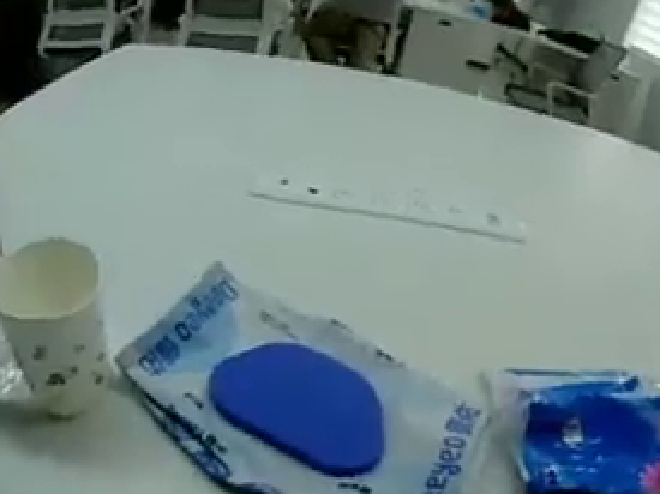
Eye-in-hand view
Q: Relative to the camera, is the blue floral pouch at pixel column 594, row 437 nearer than the flush power strip at pixel column 390, row 207?
Options: No | Yes
A: Yes
Q: If I drew a straight line from the white table at pixel column 394, row 137 to the blue floral pouch at pixel column 594, row 437, how long would it be?
Options: 233 millimetres | 507 millimetres
A: 507 millimetres
Q: What's the depth of the white table at pixel column 394, row 137 in this frame?
Options: 329 millimetres | 698 millimetres
A: 698 millimetres
Q: Calculate the distance from the surface at column 229, row 442 to the surface at column 142, row 488.
Options: 56 millimetres | 112 millimetres | 28 millimetres | 14 millimetres
A: 56 millimetres
Q: Work out how much farther the surface at column 450, row 92 lies from the camera than the surface at column 186, row 169 does.
Options: 459 millimetres | 744 millimetres | 1206 millimetres | 284 millimetres
A: 459 millimetres
Q: The paper cup at pixel column 54, row 324 and the flush power strip at pixel column 390, row 207: distance?
Options: 368 millimetres | 575 millimetres
A: 368 millimetres
